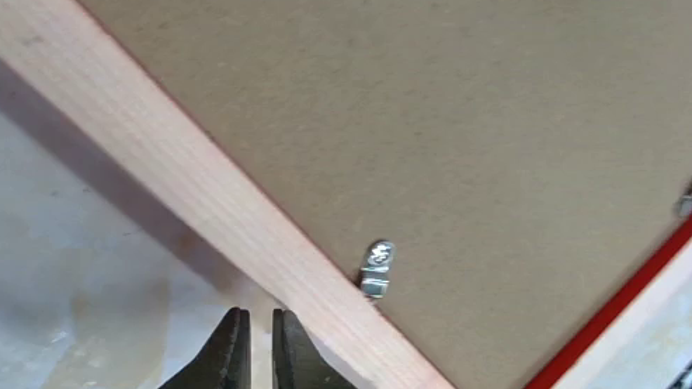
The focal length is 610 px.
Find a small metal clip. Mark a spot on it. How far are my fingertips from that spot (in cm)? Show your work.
Where the fingertips would meet: at (261, 327), depth ~ 14.9 cm
Small metal clip: at (376, 261), depth ~ 16.7 cm
Forward = object depth - fingertip depth = 16.7 - 14.9 = 1.8 cm
Right of the fingertips ~ 3.2 cm
Down from the fingertips ~ -1.6 cm
Distance = sqrt(forward**2 + right**2 + down**2) = sqrt(1.8**2 + 3.2**2 + (-1.6)**2) = 4.0 cm
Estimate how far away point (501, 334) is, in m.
0.199
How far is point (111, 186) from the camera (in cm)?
13.8
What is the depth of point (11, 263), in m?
0.136
